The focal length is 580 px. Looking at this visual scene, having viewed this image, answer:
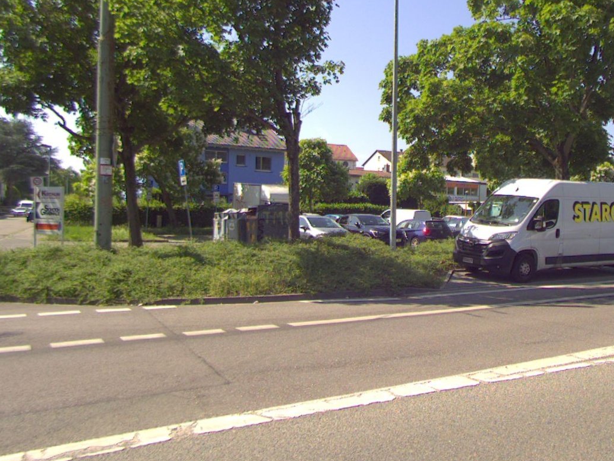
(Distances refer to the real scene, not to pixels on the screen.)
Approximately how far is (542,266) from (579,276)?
1.66 meters

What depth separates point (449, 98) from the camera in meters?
17.1

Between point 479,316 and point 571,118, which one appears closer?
point 479,316

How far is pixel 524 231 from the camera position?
1358 cm

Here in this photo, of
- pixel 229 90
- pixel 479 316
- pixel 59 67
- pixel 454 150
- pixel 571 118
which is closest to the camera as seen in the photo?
pixel 479 316

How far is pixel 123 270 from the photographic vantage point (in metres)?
10.6

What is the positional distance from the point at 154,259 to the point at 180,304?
7.10ft

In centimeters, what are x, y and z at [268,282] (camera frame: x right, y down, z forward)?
(-68, 92, 1088)

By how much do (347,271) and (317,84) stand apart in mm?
5154

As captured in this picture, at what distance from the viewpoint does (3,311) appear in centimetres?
858

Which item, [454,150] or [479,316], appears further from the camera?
[454,150]

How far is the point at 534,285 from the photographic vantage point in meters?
12.1

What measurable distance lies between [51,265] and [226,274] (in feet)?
9.54

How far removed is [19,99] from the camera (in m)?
16.9

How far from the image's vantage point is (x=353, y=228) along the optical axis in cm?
1486

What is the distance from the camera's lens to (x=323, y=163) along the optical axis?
40887 millimetres

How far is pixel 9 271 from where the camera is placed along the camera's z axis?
1081 centimetres

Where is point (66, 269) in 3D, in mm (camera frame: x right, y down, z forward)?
(-4064, 628, 10486)

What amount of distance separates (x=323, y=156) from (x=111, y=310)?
34131 millimetres

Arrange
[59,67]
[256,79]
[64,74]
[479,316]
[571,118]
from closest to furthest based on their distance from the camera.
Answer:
[479,316], [256,79], [571,118], [59,67], [64,74]

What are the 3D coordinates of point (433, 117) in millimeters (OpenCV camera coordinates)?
(4321, -3693, 19447)

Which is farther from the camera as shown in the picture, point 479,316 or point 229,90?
point 229,90

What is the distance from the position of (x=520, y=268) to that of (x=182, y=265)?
25.5 ft
